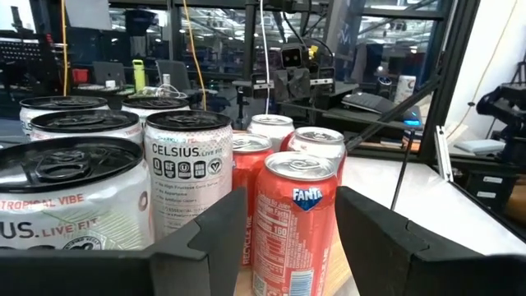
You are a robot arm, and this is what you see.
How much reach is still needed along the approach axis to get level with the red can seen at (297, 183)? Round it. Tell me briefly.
7 centimetres forward.
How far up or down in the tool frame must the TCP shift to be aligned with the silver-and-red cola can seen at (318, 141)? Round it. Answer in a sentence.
It's 3 centimetres down.
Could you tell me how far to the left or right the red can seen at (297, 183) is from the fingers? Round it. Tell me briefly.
Approximately 1 centimetre to the right.
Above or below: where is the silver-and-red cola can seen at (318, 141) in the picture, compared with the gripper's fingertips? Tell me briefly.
The silver-and-red cola can seen at (318, 141) appears above the gripper's fingertips in the picture.
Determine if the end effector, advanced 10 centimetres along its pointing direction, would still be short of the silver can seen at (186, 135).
no
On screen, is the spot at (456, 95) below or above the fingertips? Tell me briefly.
The spot at (456, 95) appears above the fingertips in the photo.
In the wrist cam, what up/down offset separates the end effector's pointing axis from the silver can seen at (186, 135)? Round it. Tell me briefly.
A correction of 1 centimetre up.
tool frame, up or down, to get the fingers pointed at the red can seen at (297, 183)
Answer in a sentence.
Go down.
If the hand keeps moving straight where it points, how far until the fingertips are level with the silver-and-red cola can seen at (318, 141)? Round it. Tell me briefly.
Still 16 centimetres.
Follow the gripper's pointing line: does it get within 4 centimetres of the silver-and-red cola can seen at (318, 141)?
no
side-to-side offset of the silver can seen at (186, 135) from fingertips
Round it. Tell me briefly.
6 centimetres to the left or so.
